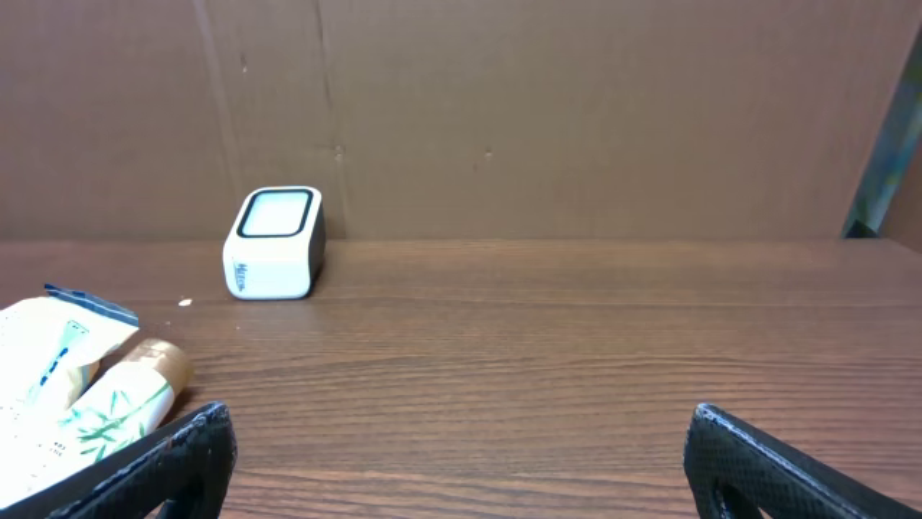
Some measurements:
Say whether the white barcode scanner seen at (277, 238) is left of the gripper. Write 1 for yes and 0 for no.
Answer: 1
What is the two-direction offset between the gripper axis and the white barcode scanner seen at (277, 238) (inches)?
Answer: left: 8, down: 5
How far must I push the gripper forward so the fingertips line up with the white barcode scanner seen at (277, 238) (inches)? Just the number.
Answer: 15
